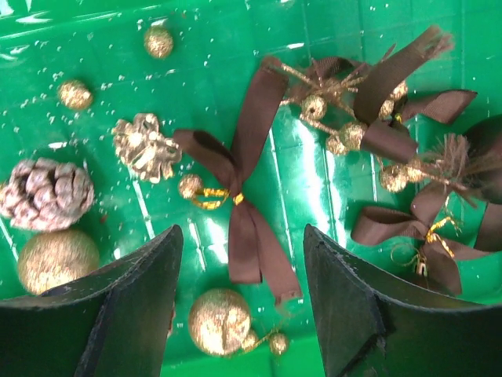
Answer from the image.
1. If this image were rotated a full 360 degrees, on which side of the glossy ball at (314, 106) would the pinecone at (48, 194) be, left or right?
Left
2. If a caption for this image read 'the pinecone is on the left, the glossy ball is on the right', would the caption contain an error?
No
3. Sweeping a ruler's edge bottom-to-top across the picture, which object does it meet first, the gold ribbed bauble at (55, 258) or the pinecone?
The gold ribbed bauble
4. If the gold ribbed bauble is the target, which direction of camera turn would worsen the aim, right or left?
Right
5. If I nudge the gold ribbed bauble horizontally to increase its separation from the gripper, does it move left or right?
Left
